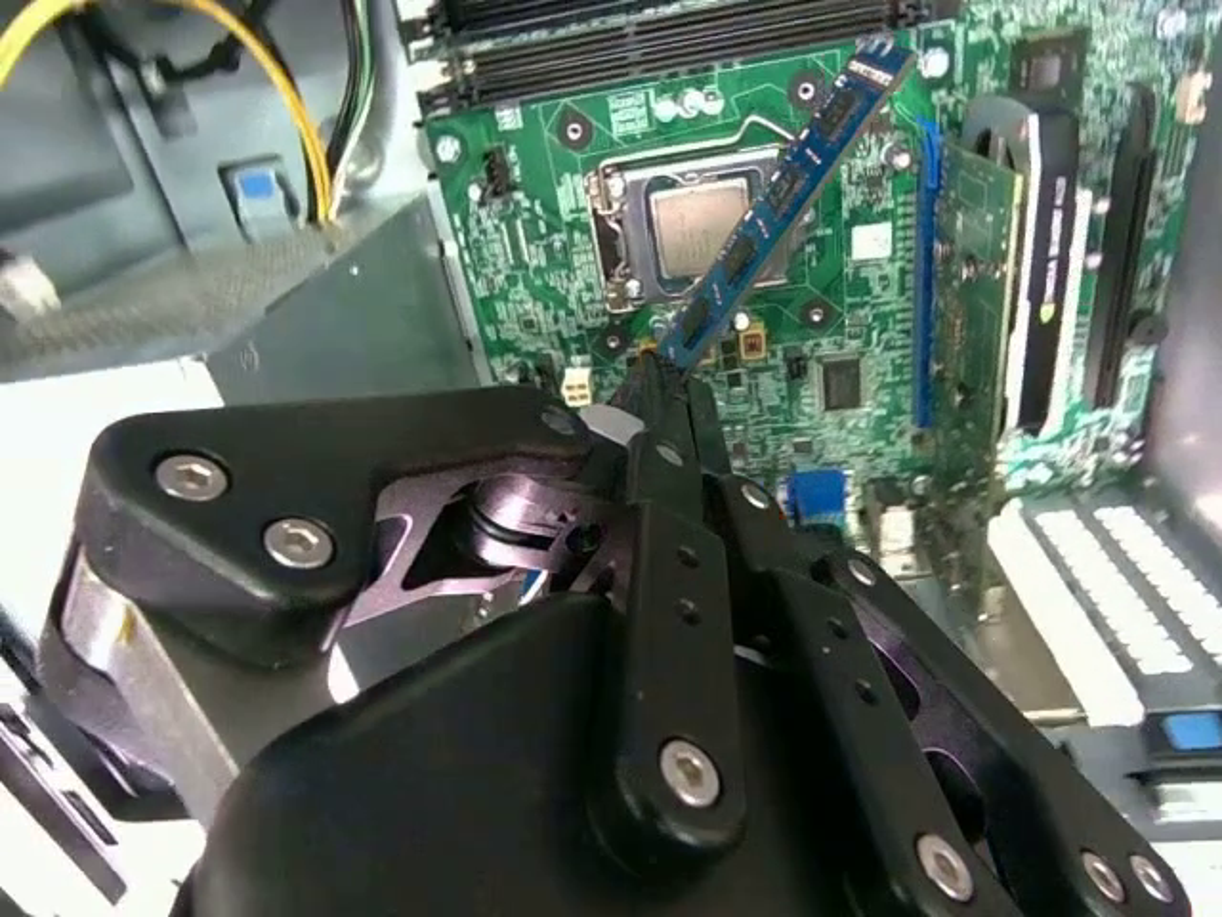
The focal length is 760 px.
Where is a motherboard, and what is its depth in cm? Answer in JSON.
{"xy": [957, 325], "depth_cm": 23.2}
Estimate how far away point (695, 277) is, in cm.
26.5
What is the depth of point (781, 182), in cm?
18.2
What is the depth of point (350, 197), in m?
0.274
